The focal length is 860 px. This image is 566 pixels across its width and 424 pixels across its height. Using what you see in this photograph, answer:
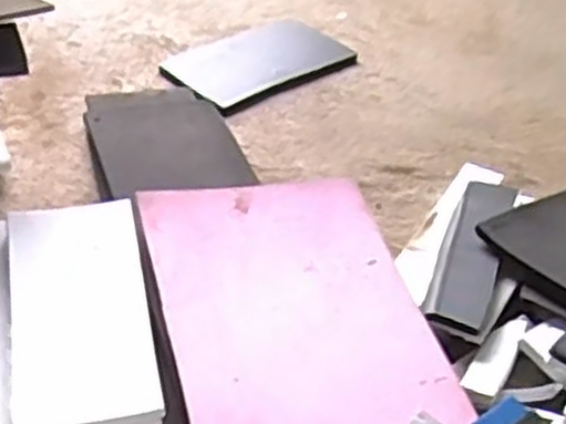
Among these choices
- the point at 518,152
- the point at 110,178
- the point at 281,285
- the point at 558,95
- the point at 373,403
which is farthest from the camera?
the point at 558,95

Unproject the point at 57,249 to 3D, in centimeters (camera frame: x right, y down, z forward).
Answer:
(-24.5, 4.0, 90.9)

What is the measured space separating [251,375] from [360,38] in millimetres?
816

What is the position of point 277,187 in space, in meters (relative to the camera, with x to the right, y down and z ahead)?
(-0.007, -0.029, 1.043)

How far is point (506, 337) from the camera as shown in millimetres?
949

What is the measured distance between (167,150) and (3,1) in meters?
0.266

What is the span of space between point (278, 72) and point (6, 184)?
0.485 metres

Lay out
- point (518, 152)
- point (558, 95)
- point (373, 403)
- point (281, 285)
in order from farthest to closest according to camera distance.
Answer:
point (558, 95)
point (518, 152)
point (281, 285)
point (373, 403)

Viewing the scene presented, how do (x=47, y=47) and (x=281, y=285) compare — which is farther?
(x=47, y=47)

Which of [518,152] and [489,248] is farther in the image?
[518,152]

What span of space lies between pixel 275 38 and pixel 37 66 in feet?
1.305

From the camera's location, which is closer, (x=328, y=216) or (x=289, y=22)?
(x=328, y=216)

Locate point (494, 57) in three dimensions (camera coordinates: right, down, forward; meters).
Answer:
(0.345, -0.254, 1.469)

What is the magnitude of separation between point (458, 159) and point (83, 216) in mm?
551

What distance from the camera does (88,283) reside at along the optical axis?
34.58 inches

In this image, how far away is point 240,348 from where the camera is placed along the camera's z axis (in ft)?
2.773

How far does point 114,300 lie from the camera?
86.4 centimetres

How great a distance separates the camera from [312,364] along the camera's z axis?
33.25 inches

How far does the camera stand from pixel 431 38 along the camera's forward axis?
1.501 meters

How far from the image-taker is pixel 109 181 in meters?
1.030

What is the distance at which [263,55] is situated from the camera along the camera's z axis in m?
1.386

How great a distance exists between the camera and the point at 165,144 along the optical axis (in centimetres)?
109.8

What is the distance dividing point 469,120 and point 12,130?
66.7 cm
